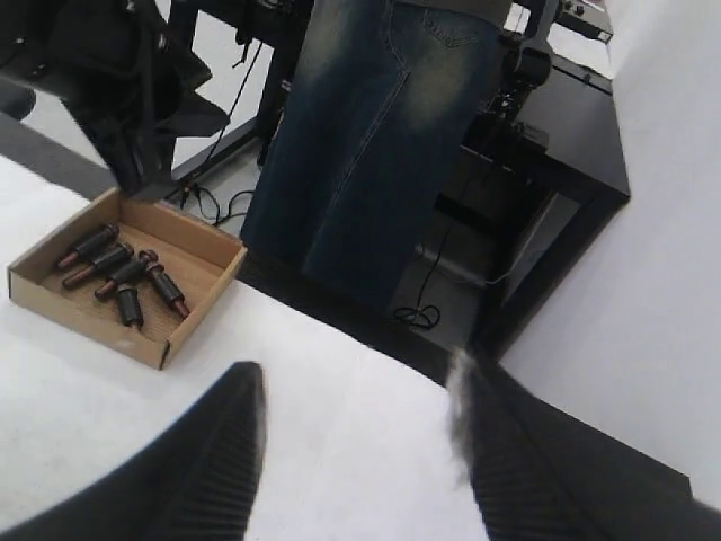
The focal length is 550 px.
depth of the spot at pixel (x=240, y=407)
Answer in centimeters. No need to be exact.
10

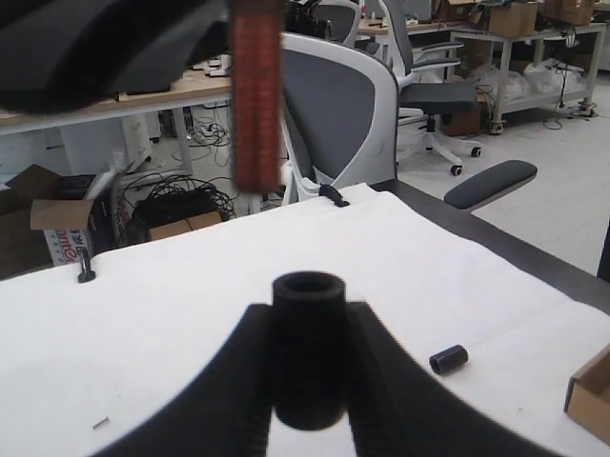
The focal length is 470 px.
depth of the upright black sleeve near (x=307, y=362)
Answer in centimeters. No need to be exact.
11

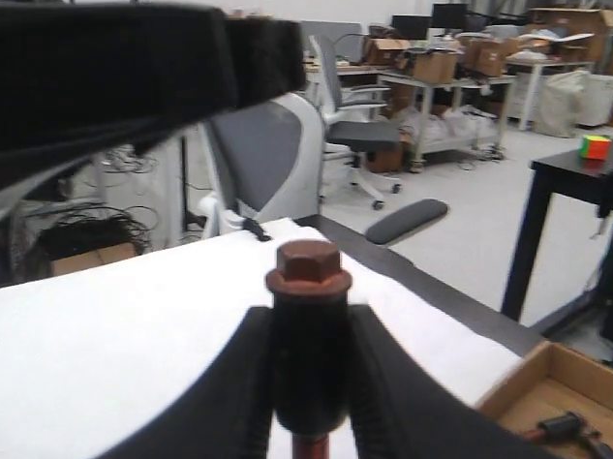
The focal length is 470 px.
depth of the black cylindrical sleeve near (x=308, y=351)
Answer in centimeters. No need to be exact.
11

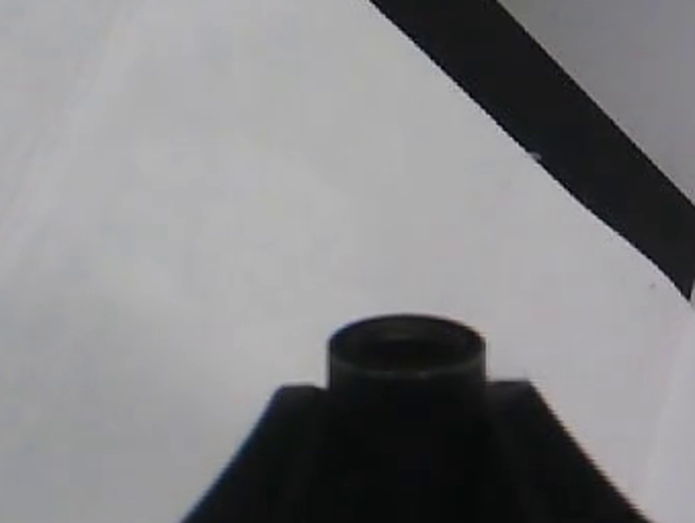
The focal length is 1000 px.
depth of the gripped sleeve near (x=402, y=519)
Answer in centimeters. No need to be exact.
11

